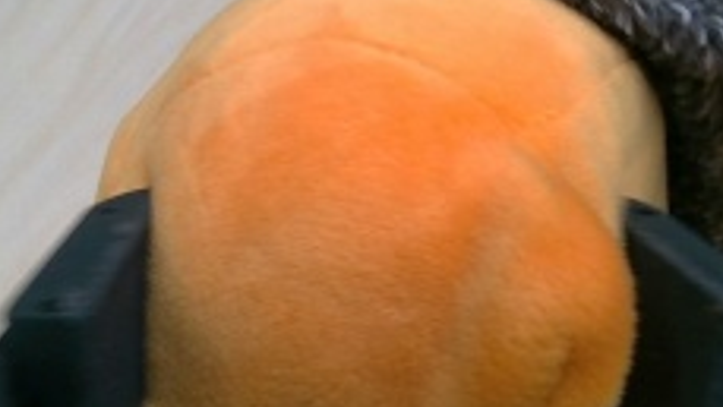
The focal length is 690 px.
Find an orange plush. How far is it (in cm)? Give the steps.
Pixel: (393, 143)
Edges: (153, 258), (623, 258)
Size in pixels = 623 - 153 = 470 px
Real size ≈ 5.4 cm
Depth = focal length * real size / size in pixels = 690 * 5.4 / 470 = 7.9 cm
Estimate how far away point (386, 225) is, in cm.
7.3
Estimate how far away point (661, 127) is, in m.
0.102
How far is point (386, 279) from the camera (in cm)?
7.3
